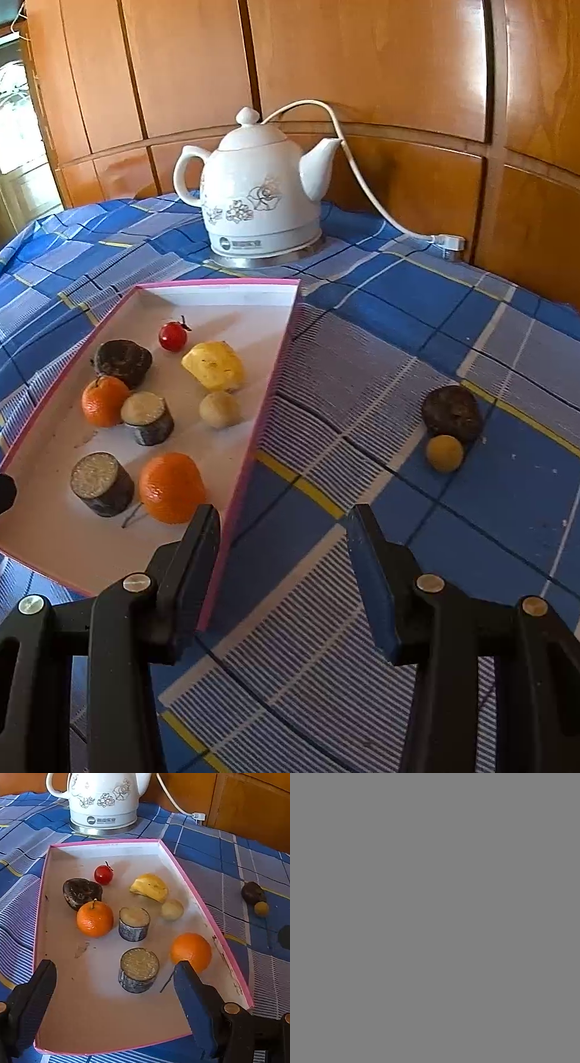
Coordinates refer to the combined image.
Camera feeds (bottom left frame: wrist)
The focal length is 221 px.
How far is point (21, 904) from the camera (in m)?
0.259
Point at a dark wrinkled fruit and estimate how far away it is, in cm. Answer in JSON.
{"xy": [81, 891], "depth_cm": 25.2}
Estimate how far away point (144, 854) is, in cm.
36.6
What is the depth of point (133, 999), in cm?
18.9
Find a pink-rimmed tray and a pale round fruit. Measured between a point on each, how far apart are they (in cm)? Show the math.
Pink-rimmed tray: at (40, 927), depth ~ 22.5 cm
Pale round fruit: at (173, 909), depth ~ 24.8 cm
Gap across the image ~ 14.7 cm
Depth gap = 24.8 - 22.5 = 2.3 cm
Distance = sqrt(gap across the image**2 + depth gap**2) = sqrt(14.7**2 + 2.3**2) = 14.9 cm
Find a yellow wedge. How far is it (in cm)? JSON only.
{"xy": [148, 888], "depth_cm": 26.8}
